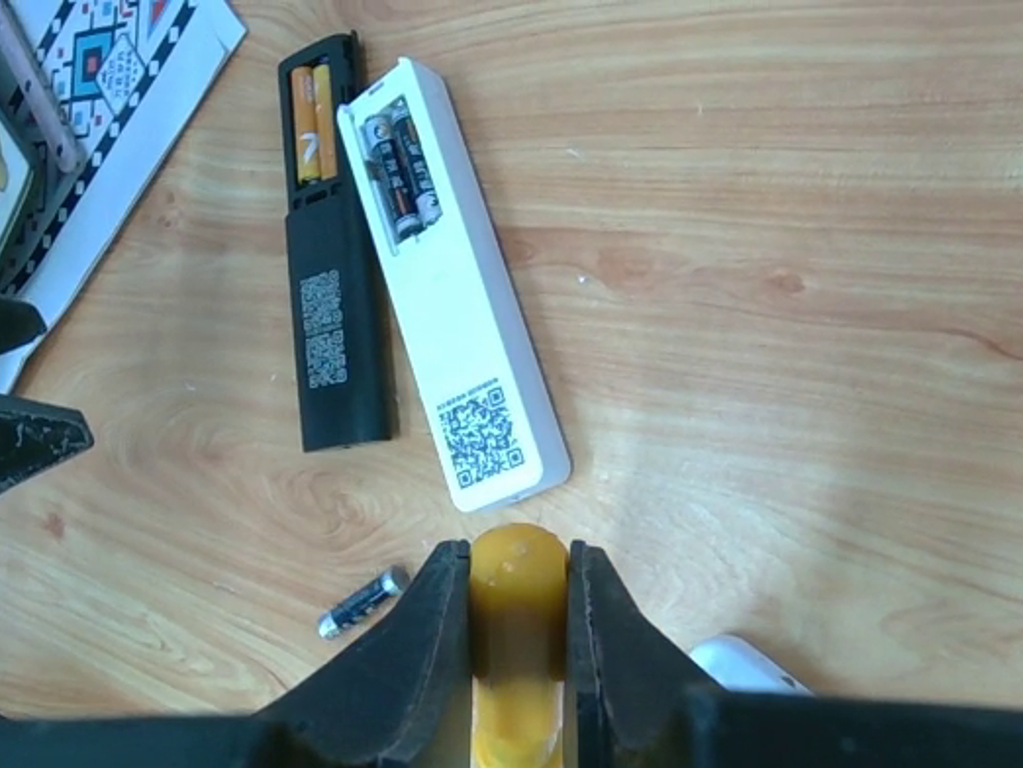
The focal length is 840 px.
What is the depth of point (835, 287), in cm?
22.4
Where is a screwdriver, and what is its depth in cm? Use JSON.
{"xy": [520, 559], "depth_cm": 12.8}
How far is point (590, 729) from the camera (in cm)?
7.1
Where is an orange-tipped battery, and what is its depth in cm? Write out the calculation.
Pixel: (306, 138)
Edge pixels: (301, 67), (309, 180)
Size in pixels = sqrt((309 - 301)^2 + (180 - 67)^2) = 113 px
Real size ≈ 4.3 cm
Depth = focal length * real size / size in pixels = 840 * 4.3 / 113 = 32.0 cm
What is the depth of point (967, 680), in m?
0.209
